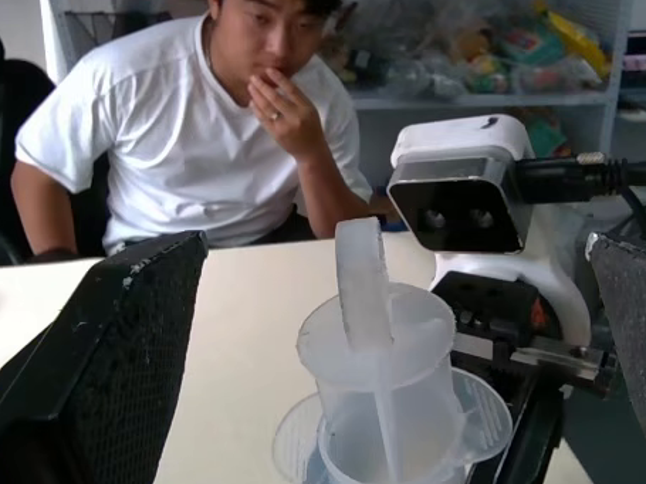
The person at column 232, row 97 and the spot at pixel column 550, row 389 differ in depth, and the closer of them is the spot at pixel column 550, row 389.
For the spot at pixel column 9, row 227 versus the spot at pixel column 528, row 205, closer to the camera is the spot at pixel column 528, row 205.
The z-distance from the camera to the spot at pixel column 562, row 330 is 21.3 cm.
For the spot at pixel column 379, row 369 versus the spot at pixel column 487, row 223, the deeper object is the spot at pixel column 487, row 223.
From where the picture was taken, the spot at pixel column 161, row 317 is about 8.2 cm away.
